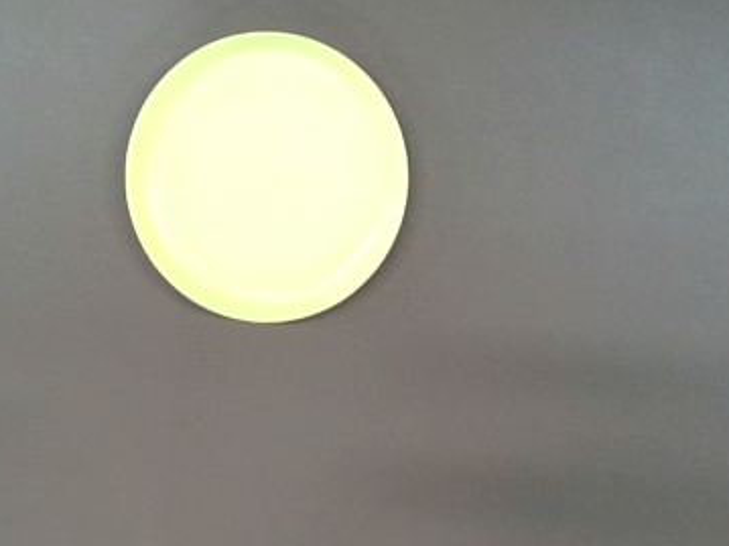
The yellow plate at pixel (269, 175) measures 7.3 inches across.
